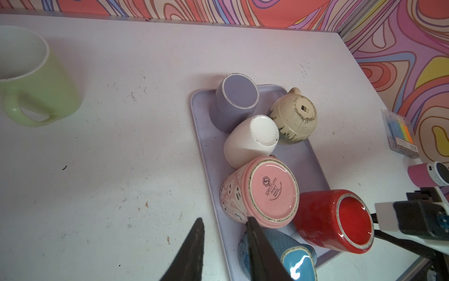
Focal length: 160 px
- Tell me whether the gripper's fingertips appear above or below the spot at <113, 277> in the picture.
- The gripper's fingertips appear above the spot at <113, 277> in the picture.
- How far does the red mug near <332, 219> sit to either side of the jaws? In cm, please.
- That's 15.8 centimetres to the right.
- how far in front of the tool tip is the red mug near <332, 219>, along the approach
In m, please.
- Around 0.091 metres forward.
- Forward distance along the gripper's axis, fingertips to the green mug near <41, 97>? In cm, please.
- About 15.7 centimetres.
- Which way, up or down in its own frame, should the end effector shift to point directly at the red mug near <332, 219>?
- In the end effector's frame, the vertical direction toward the red mug near <332, 219> is down.
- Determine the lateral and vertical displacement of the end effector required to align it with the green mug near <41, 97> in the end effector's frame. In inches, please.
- Move 9.9 inches to the left and 1.5 inches up.
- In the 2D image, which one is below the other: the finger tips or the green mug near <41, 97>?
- In the 2D image, the finger tips are below the green mug near <41, 97>.
